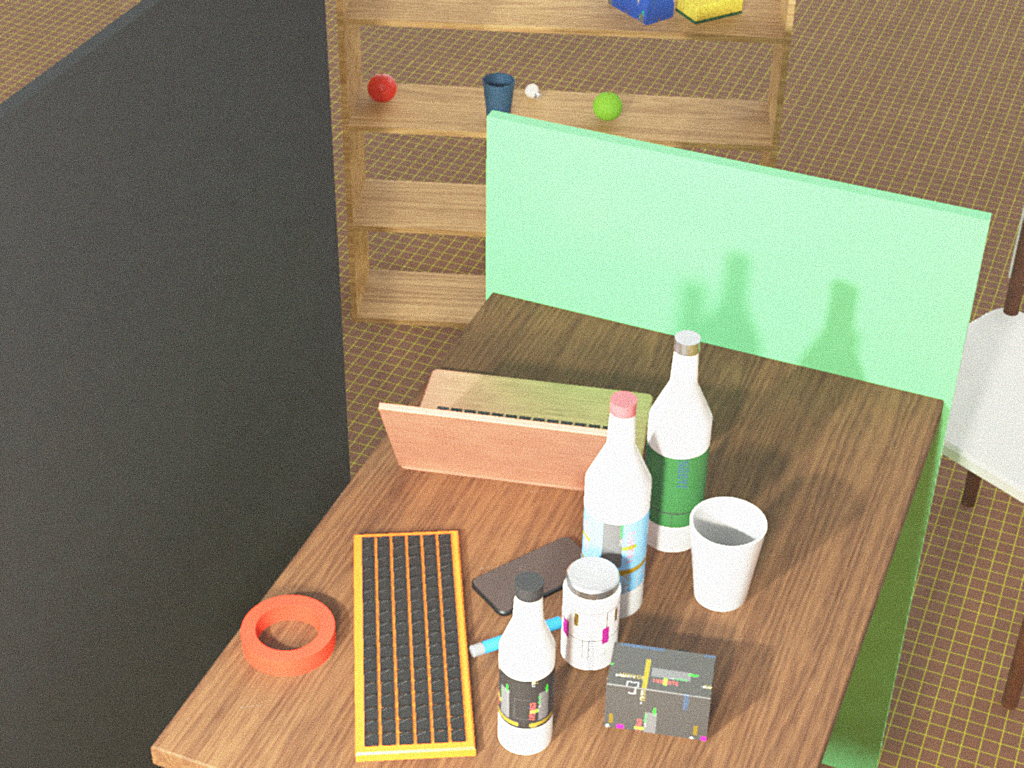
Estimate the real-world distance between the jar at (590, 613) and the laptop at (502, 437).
29 centimeters.
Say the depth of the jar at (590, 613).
197 centimeters.
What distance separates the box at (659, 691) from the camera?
192 centimeters.
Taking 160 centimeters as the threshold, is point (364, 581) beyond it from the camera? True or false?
True.
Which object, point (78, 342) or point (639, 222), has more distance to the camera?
Point (639, 222).
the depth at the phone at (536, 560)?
217 centimeters.
